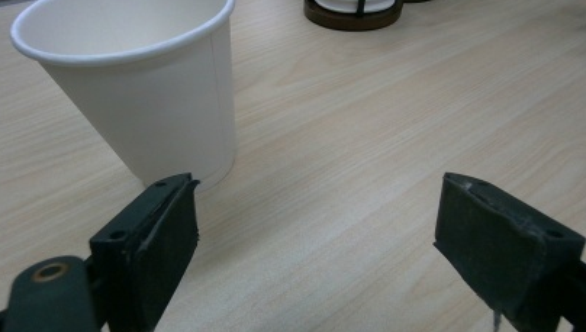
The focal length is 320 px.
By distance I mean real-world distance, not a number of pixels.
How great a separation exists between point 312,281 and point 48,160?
181 millimetres

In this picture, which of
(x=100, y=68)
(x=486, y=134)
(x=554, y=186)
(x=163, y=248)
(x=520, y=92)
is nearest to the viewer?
(x=163, y=248)

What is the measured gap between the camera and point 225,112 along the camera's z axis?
0.155 metres

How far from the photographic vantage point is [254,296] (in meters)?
0.137

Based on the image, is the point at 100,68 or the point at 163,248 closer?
the point at 163,248

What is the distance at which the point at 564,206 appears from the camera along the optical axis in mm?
169

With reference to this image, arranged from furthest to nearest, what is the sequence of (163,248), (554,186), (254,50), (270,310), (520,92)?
(254,50), (520,92), (554,186), (270,310), (163,248)

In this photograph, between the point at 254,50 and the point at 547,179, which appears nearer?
the point at 547,179

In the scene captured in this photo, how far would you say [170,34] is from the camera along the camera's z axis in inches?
6.69

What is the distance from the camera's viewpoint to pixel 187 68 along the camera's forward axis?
11.8 centimetres

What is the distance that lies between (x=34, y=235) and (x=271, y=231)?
12.2cm

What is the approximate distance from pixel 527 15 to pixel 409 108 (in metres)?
0.235

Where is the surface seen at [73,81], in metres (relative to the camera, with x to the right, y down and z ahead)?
(-0.078, -0.030, 0.110)

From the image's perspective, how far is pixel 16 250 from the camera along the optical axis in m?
0.154

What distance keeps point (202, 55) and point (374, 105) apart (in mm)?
148

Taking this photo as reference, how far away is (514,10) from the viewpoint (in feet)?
1.143

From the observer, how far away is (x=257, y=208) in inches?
6.68

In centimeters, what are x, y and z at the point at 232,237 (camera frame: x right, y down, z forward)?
(-3.0, 3.6, 15.8)

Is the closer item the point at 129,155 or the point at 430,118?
the point at 129,155

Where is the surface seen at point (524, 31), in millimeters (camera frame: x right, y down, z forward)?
(231, -135, 314)

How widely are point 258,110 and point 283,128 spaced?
0.087ft

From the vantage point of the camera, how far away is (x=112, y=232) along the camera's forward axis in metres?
0.065
